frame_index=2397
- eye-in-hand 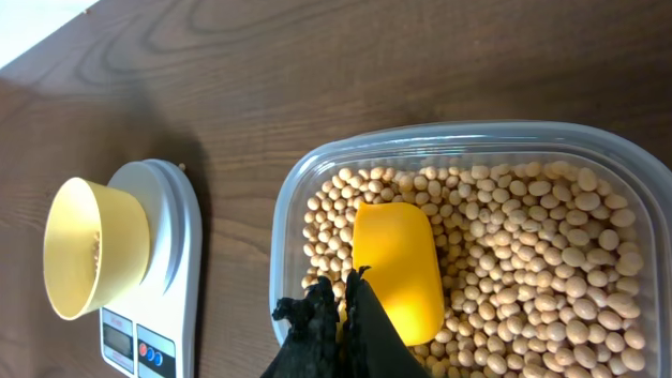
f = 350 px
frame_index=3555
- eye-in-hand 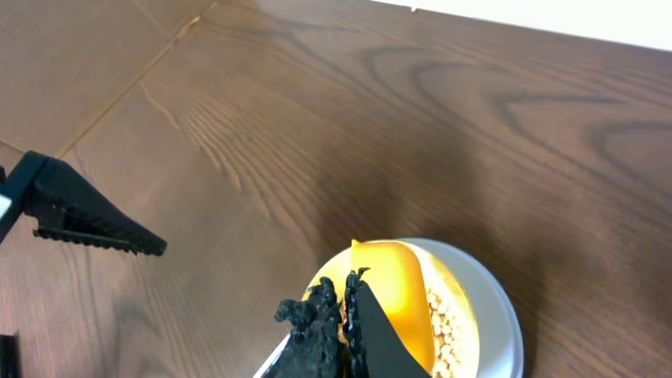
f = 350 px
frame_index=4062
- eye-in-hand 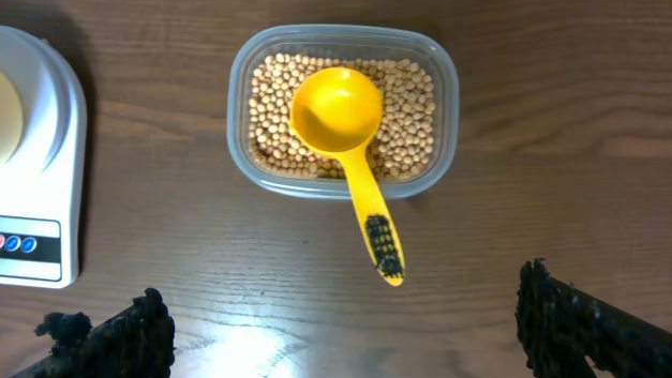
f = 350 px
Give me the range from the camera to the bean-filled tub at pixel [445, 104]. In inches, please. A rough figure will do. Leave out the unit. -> 10
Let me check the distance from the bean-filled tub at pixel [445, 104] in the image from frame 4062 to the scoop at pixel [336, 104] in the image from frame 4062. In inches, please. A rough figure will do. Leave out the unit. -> 3
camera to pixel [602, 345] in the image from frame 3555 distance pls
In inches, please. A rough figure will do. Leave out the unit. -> 9
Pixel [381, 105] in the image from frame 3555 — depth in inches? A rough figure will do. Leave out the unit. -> 17
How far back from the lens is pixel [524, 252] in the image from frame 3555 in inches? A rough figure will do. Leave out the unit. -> 11
